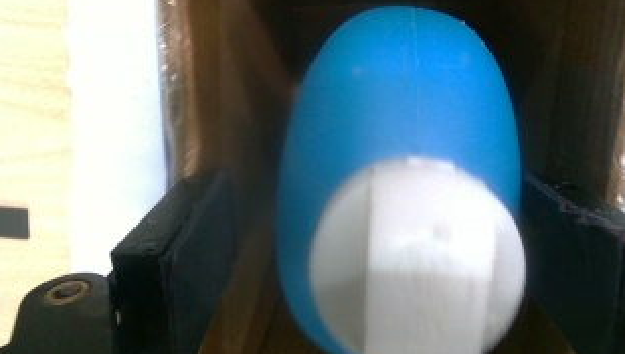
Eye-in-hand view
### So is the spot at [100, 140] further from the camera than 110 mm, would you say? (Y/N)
Y.

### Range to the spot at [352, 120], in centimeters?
7.6 cm.

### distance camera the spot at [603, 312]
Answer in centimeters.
6.7 cm.

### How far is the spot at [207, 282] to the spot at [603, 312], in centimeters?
6.6 cm.

